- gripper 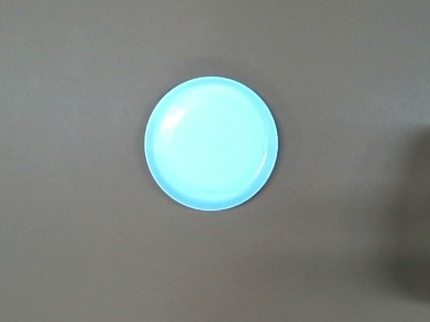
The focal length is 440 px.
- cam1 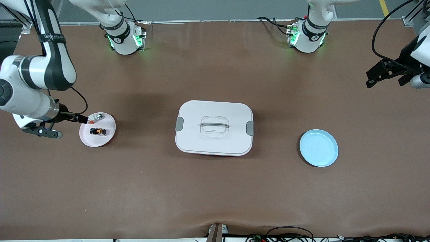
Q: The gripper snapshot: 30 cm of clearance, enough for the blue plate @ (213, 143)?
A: Yes
